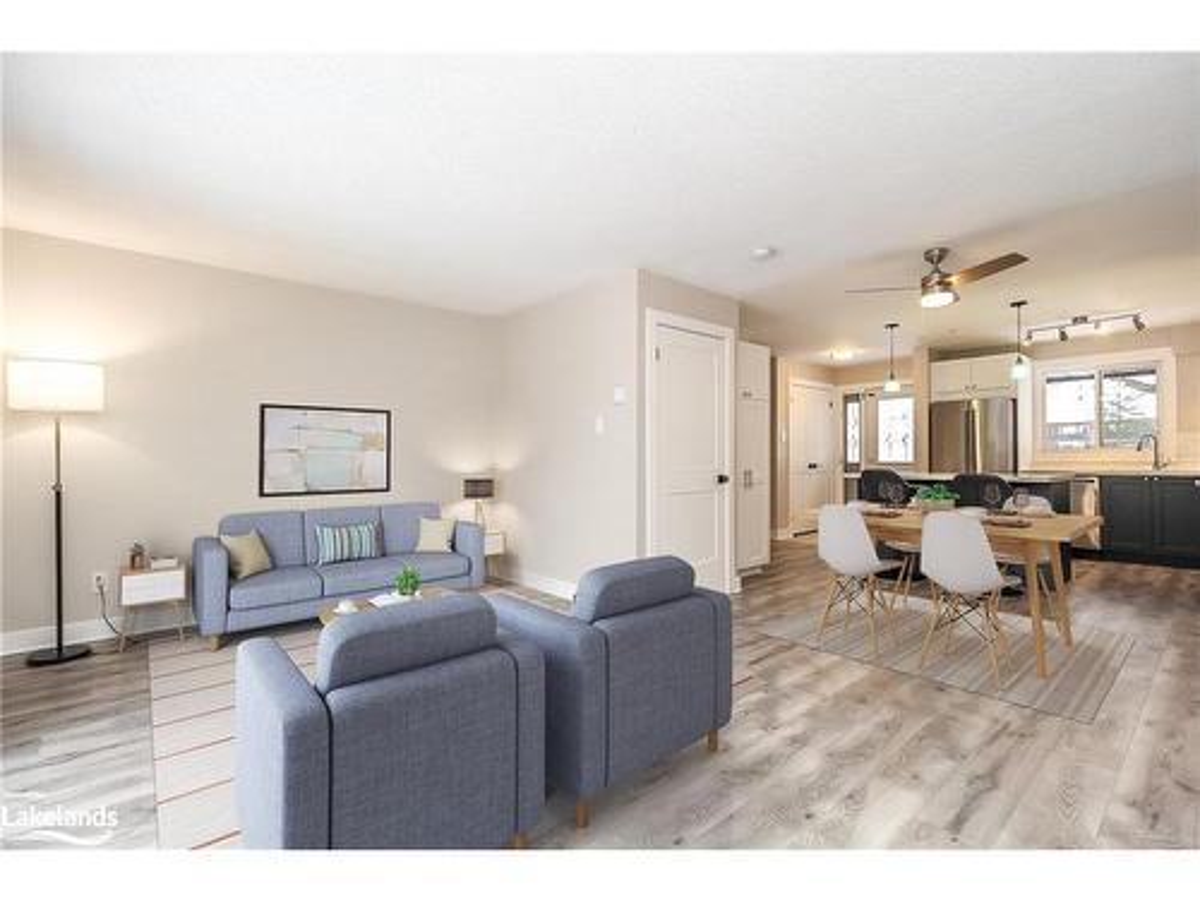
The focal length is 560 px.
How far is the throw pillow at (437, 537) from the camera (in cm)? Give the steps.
Opposite edges: (418, 535), (452, 535)
Physical size ≈ 28.0 cm
Size in pixels = 452 - 418 = 34 px
Distance = focal length * physical size / size in pixels = 560 * 28.0 / 34 = 461.2 cm
